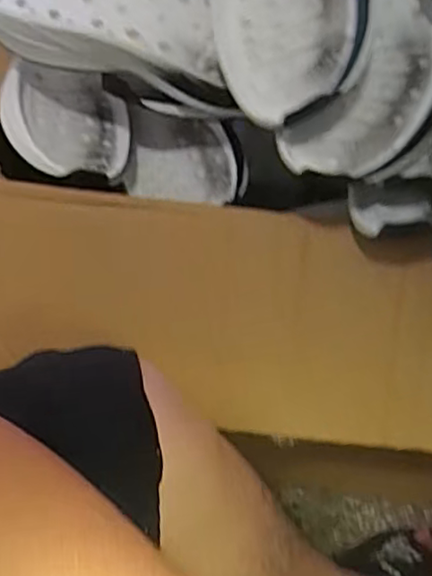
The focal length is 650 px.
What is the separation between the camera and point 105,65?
51.3 centimetres

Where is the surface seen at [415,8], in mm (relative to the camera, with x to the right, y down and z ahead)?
(150, -209, 488)

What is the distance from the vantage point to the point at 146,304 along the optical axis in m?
0.528

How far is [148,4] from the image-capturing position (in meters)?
0.530

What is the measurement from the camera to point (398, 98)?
466 mm

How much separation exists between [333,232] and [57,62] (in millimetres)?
256

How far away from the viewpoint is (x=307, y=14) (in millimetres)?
466

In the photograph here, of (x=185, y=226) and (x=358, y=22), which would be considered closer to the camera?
(x=358, y=22)

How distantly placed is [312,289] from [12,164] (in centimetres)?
26.1

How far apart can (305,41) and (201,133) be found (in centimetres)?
17.4

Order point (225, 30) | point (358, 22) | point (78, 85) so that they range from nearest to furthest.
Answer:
point (358, 22)
point (225, 30)
point (78, 85)

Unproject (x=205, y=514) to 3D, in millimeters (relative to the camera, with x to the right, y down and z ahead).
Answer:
(-6, 138, 391)

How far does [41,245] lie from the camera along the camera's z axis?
526 mm

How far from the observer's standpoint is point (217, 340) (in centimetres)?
52.8

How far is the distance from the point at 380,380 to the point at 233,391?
0.390 ft

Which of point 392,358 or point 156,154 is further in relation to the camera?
point 156,154

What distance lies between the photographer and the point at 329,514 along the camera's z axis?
2.649 ft

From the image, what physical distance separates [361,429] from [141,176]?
12.16 inches

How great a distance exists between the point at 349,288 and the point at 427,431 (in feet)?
0.421

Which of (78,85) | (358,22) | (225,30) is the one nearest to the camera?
(358,22)

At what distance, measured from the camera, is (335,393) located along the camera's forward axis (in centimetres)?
52.0

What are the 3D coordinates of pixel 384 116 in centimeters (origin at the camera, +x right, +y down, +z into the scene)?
(12.0, -12.2, 46.0)

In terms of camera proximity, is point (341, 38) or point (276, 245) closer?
point (341, 38)
